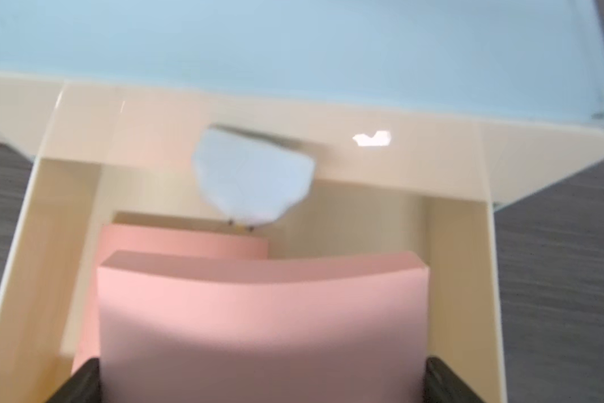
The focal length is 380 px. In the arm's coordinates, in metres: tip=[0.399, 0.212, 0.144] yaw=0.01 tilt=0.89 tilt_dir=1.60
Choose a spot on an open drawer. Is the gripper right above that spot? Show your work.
Open drawer: pixel (24, 286)
Spot straight below the gripper: (279, 358)
Offset right in the picture ≈ -0.088 m
Offset up in the picture ≈ 0.023 m
Picture right, in the arm's axes = (cos(yaw), sin(yaw)) = (cos(0.01), sin(0.01)) = (1.000, 0.010)
Picture up, in the arm's axes = (-sin(yaw), cos(yaw)) = (-0.010, 1.000)
Move = offset right · picture right + offset up · picture up = -0.088 · (1.000, 0.010) + 0.023 · (-0.010, 1.000) = (-0.088, 0.022) m
Goal = tip + move = (0.399, 0.212) + (-0.088, 0.022) = (0.311, 0.234) m
Length of the move = √((-0.088)² + 0.022²) = 0.091 m
Lined up (within 0.02 m)? 0.091 ≥ 0.02, so no
